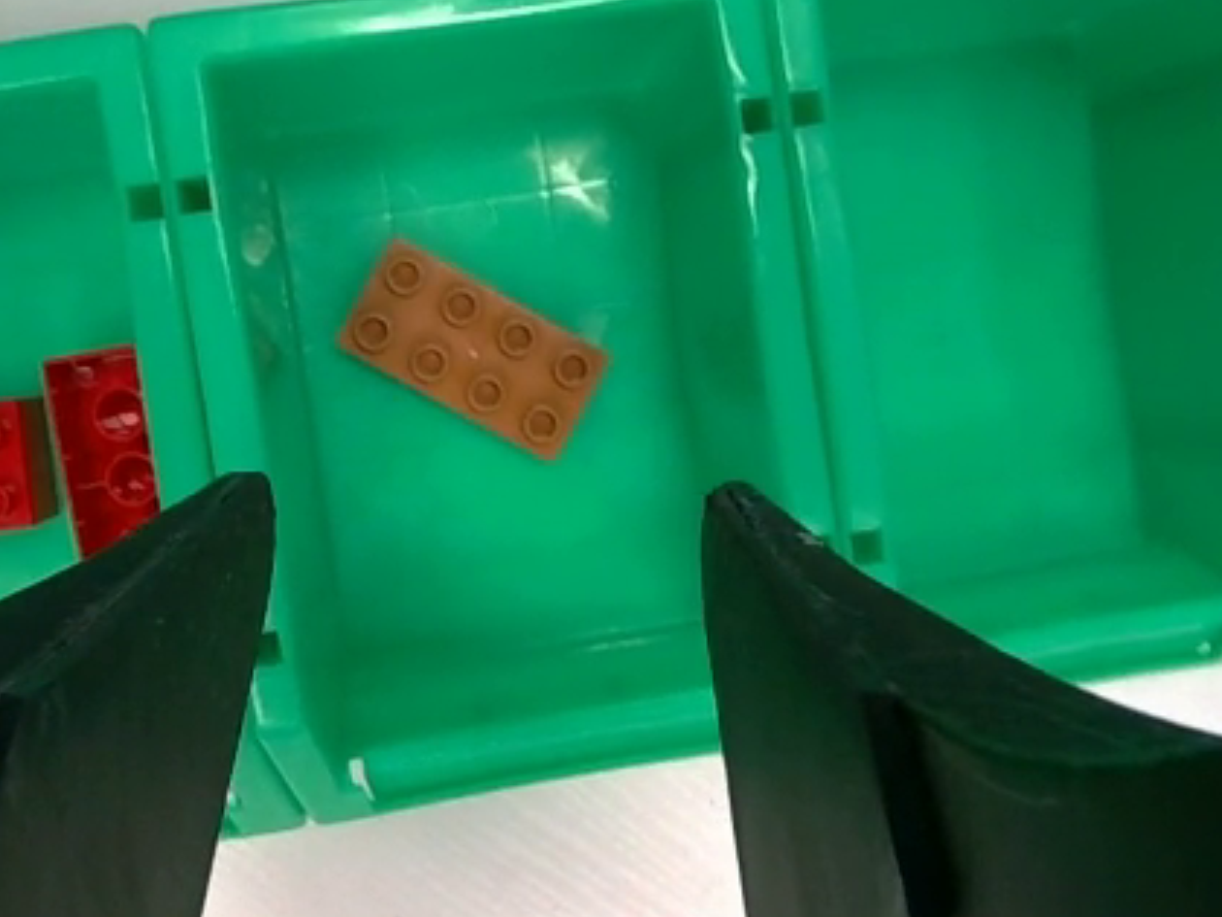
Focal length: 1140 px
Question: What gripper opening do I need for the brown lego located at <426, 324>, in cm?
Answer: 3.0 cm.

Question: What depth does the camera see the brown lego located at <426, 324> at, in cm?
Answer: 28.7 cm.

